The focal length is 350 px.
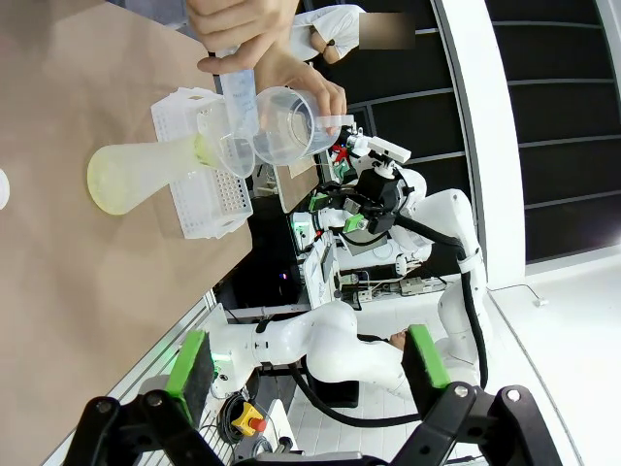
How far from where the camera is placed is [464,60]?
3.79 m

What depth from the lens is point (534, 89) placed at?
3700 millimetres

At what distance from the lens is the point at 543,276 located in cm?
414.3

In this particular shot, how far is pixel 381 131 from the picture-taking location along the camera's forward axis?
14.792 ft

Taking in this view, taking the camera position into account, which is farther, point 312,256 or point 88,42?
point 312,256

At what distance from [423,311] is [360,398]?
1.77m

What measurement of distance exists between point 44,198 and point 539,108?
5.10 metres

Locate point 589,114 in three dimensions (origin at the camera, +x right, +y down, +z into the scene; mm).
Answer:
(3934, -1754, 3583)

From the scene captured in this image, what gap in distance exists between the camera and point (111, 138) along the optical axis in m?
0.47

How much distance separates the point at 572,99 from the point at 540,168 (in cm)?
115.7

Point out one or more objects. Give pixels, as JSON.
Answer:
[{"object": "flask", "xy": [136, 176]}]

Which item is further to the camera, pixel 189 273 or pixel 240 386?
pixel 240 386

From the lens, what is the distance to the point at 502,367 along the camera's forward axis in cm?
291.6

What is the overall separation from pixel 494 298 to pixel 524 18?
3838 millimetres

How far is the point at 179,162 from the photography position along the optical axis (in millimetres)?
420

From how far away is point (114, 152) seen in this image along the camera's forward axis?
0.44 metres

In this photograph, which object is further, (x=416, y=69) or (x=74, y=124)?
(x=416, y=69)

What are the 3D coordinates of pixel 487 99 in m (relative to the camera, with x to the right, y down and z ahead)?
(2.273, -1.780, 3.856)
